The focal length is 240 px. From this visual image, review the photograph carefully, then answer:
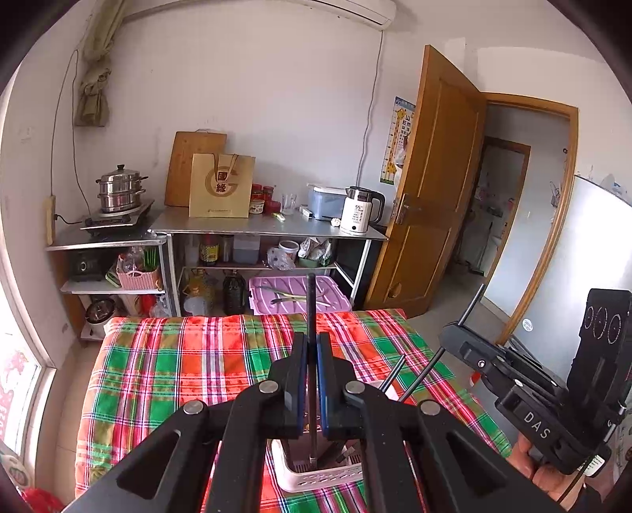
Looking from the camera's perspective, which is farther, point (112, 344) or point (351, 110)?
point (351, 110)

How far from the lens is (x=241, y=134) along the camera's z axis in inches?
46.50

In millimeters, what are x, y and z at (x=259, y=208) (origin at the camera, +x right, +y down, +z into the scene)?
(-297, -376, 1282)

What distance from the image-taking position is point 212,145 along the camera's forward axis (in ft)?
3.693

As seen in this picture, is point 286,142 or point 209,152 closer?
point 209,152

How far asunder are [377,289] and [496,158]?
2.880 meters

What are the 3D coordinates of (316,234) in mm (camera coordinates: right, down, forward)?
(16, -199, 1148)

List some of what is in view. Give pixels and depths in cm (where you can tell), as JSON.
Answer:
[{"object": "plaid desk", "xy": [166, 355], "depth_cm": 39.6}, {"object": "black chopstick", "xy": [311, 308]}]

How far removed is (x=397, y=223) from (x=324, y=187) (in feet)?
1.520

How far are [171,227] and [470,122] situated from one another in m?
1.926

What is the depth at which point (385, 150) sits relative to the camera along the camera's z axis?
151.2 centimetres

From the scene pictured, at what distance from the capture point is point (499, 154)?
2262mm

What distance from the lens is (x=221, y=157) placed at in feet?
3.205

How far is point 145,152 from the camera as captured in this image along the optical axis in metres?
1.011

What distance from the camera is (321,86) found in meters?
1.159

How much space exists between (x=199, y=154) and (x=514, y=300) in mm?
3143

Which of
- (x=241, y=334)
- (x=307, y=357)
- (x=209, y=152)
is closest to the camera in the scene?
(x=307, y=357)

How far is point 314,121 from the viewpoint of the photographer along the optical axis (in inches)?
50.01
